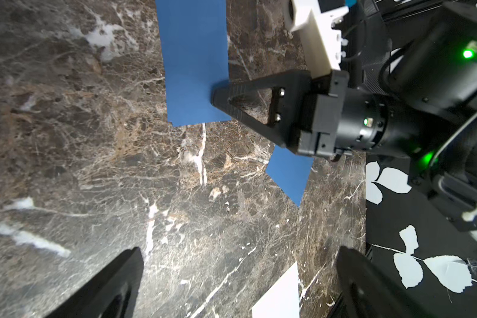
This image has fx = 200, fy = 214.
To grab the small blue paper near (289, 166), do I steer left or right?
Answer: right
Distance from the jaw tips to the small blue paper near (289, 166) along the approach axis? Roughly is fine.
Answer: around 21 centimeters
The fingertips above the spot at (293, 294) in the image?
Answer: yes
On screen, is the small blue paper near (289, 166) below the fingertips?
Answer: no
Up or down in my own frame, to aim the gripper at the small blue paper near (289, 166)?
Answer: down
